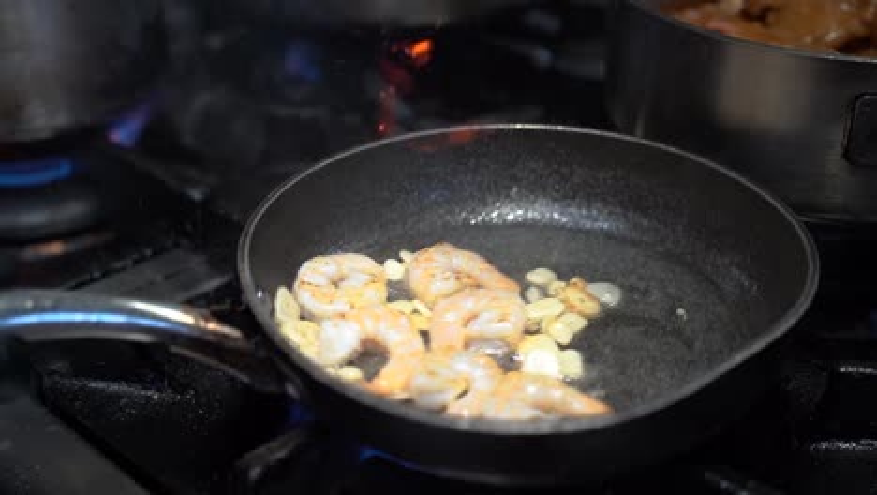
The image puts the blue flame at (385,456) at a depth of 62.6 centimeters.
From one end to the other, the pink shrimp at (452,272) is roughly 5.7 centimeters.
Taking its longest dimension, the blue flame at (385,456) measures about 2.6 centimeters.
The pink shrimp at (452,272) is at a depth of 77.3 centimeters.
